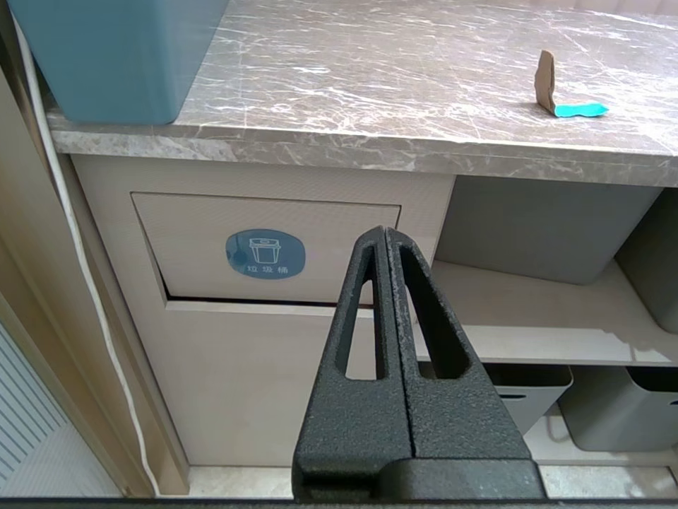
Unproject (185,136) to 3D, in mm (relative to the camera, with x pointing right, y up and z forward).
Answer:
(-140, 107, 420)

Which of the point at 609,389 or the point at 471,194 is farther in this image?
the point at 609,389

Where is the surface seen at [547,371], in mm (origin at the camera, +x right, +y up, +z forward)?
(421, -236, 907)

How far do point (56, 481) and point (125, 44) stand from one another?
62.3cm

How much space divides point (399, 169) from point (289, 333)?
0.356 m

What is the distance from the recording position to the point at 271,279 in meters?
0.642

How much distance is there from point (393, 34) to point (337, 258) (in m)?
0.323

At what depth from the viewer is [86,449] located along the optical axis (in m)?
0.741

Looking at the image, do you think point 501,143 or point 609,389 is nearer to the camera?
point 501,143

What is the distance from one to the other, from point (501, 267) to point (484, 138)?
20.34 inches

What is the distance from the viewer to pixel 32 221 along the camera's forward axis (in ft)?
1.568

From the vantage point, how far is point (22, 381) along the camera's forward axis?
57.5cm

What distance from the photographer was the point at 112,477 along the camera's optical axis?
83.9cm

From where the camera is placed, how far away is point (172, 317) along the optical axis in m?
0.679

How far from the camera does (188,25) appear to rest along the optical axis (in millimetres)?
436

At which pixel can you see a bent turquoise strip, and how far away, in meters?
(571, 109), 0.481 meters

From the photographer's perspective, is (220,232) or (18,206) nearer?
(18,206)

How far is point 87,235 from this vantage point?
527 mm
